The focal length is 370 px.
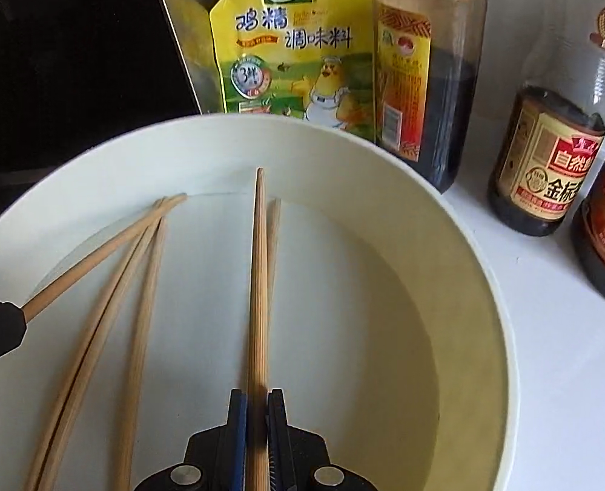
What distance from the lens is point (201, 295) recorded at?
19.6 centimetres

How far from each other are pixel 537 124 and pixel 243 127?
7.00 inches

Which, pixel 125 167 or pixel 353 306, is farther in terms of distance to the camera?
pixel 125 167

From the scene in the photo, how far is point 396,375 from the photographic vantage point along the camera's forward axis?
0.532 ft

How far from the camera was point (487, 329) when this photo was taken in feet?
0.397

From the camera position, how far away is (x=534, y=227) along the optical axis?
0.235 metres

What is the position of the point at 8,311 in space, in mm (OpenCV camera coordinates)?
(-110, 20, 107)

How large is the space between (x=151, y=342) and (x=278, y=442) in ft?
0.392

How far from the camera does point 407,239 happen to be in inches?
7.00

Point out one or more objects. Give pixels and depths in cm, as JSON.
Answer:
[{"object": "bowl", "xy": [481, 292], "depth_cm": 12.7}]

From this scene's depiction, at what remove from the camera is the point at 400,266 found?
0.628 ft

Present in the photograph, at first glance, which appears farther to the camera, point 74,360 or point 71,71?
point 71,71

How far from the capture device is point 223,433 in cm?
8.8

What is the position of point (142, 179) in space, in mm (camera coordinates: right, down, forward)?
(-105, -48, 231)

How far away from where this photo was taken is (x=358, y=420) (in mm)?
150

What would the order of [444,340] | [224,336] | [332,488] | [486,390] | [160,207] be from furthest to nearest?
[160,207] → [224,336] → [444,340] → [486,390] → [332,488]

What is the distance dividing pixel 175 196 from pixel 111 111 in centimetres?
11.3

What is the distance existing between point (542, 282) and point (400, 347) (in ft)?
0.433
